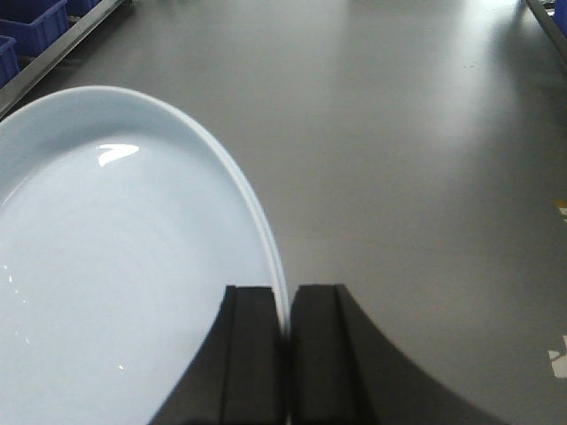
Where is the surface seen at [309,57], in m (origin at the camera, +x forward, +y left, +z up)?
(2.383, -0.144, 0.759)

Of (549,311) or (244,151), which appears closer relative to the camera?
(549,311)

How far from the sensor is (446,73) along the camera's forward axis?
210.2 cm

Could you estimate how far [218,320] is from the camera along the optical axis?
0.098 meters

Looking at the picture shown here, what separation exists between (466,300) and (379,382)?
1.279 metres

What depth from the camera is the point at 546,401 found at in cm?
101.3

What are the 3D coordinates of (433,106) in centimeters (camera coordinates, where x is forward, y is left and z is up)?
(192.4, -65.7, 39.9)

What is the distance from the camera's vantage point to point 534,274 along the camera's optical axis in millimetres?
1260

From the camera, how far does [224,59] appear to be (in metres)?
2.494

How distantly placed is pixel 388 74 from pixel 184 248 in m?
2.171

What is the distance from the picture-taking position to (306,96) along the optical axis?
6.889ft

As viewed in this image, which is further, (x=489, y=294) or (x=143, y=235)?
(x=489, y=294)

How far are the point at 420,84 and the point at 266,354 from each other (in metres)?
2.153

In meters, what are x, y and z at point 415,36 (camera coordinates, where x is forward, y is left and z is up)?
(2.413, -0.721, 0.882)

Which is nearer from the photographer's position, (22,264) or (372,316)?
(22,264)

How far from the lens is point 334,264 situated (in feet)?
4.481

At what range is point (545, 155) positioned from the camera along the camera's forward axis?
161.6 centimetres

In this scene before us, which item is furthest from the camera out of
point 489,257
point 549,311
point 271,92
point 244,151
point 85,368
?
point 271,92

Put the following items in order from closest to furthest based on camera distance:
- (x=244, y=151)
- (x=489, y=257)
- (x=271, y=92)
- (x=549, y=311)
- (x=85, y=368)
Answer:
(x=85, y=368)
(x=549, y=311)
(x=489, y=257)
(x=244, y=151)
(x=271, y=92)

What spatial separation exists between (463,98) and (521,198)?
643 millimetres

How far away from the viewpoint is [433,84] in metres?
2.051

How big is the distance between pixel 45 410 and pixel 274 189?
149.7 centimetres

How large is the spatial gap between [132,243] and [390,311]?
116.2 cm
